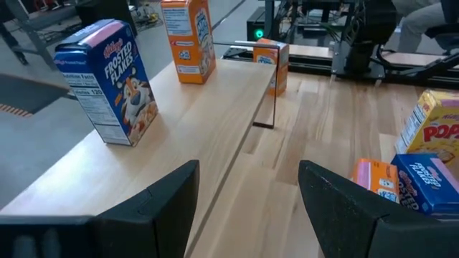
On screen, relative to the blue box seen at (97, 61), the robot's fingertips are lower.
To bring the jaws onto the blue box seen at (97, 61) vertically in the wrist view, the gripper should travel 4.3 centimetres up.
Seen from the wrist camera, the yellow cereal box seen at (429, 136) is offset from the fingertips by 30.1 centimetres right.
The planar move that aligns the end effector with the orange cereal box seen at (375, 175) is 14.4 centimetres right and 7.4 centimetres down.
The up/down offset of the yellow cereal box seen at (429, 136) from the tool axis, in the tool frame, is 7.6 centimetres down.
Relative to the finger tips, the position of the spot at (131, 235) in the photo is lower.
